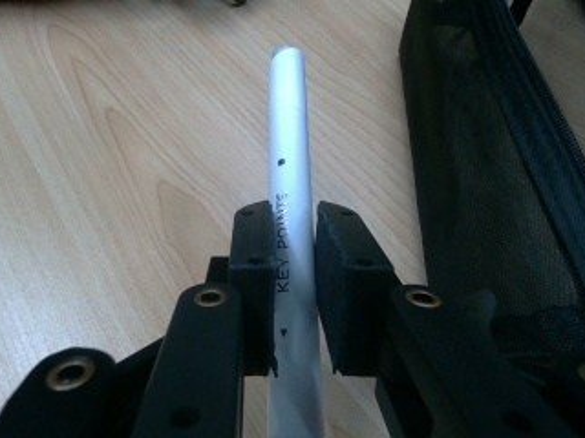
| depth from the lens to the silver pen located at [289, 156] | 12.5 cm. |
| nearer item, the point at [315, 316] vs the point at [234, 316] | The point at [234, 316]. |
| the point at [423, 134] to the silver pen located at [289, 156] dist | 8.7 cm. |
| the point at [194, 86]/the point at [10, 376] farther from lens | The point at [194, 86]. |
